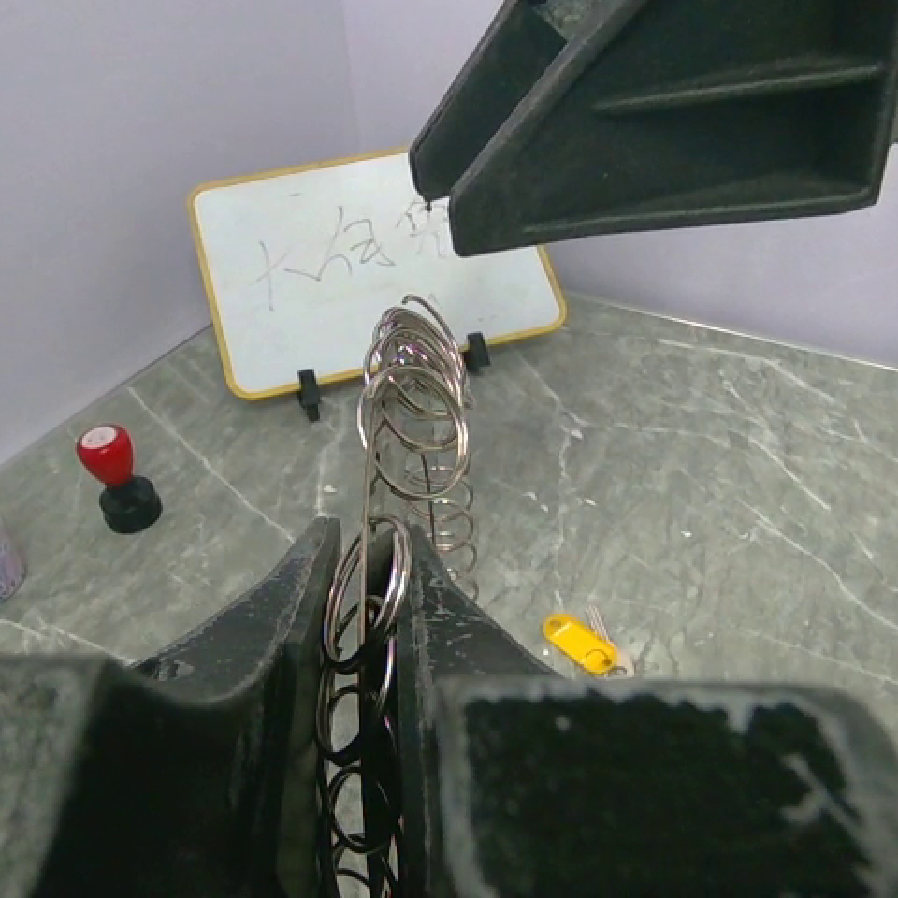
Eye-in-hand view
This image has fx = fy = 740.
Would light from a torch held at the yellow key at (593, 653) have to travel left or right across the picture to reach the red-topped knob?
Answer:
Left.
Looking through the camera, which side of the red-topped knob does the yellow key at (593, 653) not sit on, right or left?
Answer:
Left.
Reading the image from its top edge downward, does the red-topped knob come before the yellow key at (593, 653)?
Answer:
Yes.
